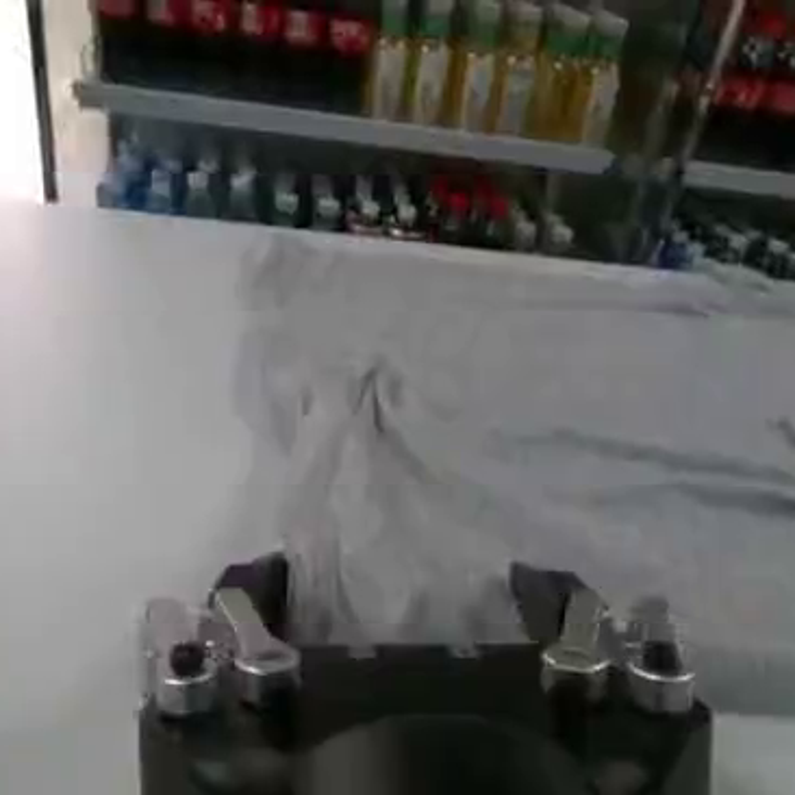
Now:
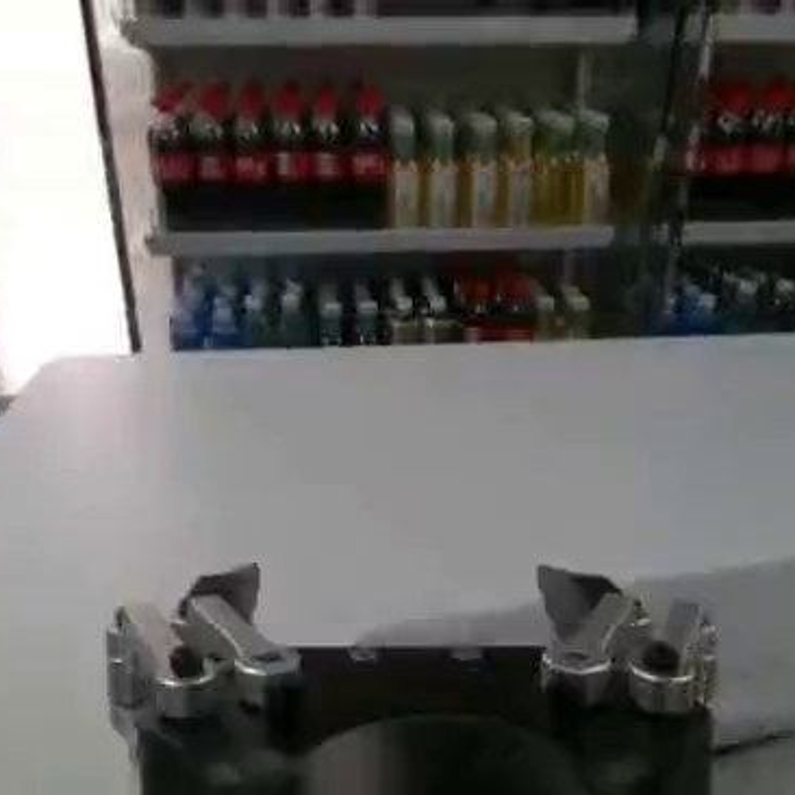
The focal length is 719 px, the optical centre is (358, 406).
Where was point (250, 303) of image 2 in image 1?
[194, 180]
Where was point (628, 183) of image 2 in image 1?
[636, 105]
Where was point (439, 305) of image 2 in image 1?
[408, 214]
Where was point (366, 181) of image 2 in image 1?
[344, 54]
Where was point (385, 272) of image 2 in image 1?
[351, 167]
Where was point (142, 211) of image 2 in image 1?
[73, 51]
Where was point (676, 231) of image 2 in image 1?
[679, 168]
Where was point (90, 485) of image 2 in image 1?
out of view
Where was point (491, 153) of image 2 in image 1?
[491, 43]
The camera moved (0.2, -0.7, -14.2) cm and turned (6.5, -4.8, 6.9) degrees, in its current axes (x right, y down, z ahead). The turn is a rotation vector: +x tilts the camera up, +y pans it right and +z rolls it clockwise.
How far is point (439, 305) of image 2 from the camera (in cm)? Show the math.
Same point in image 1: (408, 214)
Lens distortion: small
Corrected for the turn = (408, 214) rotated by (-6.5, 4.8, -6.9) degrees = (449, 290)
Shift in y = 290 − 305 = -15 px
Pixels from centre = 290 − 406 = -116 px
Depth = (focal length × move down − pixels from centre × move ahead) / shift = (719 × (-0.7) − (-116) × (-14.2)) / (-15) = (-503.3 − 1647.2) / (-15) = -2150.5 / (-15) = 143.4 cm
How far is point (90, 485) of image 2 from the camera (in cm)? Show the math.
Same point in image 1: out of view, so can't triangulate
Estimated depth ≈ 45.0 cm
